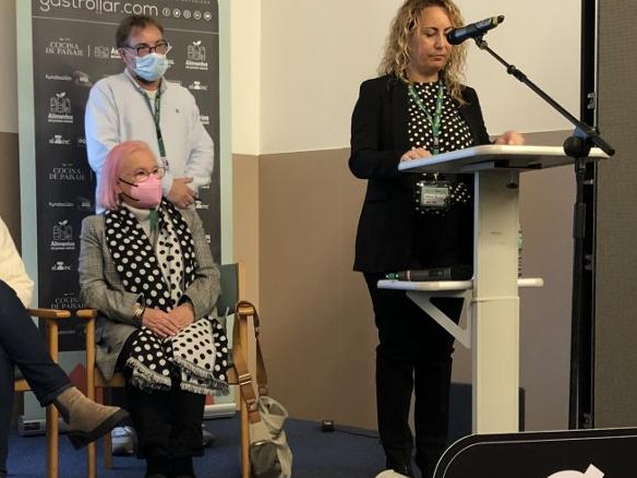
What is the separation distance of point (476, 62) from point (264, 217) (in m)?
1.27

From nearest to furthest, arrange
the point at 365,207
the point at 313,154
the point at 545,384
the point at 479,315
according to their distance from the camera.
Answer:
the point at 479,315 → the point at 365,207 → the point at 545,384 → the point at 313,154

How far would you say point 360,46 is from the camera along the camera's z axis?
436cm

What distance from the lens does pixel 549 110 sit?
377 cm

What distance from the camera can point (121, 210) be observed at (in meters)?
3.03

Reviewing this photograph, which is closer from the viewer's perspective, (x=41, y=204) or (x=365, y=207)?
(x=365, y=207)

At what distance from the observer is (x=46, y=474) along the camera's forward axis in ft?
10.2

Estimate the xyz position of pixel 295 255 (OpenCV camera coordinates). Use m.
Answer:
(-0.11, 0.08, 4.55)

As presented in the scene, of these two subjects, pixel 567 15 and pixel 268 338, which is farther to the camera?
pixel 268 338

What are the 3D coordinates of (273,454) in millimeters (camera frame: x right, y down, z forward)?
(-137, 651, 3044)

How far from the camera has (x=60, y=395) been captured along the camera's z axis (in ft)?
8.78

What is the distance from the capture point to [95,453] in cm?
295

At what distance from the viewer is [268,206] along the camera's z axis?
4.69m

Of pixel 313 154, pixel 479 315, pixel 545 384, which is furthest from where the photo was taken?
pixel 313 154

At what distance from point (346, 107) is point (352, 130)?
1.46m

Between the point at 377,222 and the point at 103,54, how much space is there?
1.63 meters

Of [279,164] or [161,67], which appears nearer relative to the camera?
[161,67]

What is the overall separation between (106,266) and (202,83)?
1454 mm

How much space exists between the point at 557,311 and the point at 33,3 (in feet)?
7.39

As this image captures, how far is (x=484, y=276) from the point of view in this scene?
2339 millimetres

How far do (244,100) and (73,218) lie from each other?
1.18 meters

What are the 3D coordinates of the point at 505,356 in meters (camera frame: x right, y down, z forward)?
(0.43, 0.27, 2.35)

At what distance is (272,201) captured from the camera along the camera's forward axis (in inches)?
184
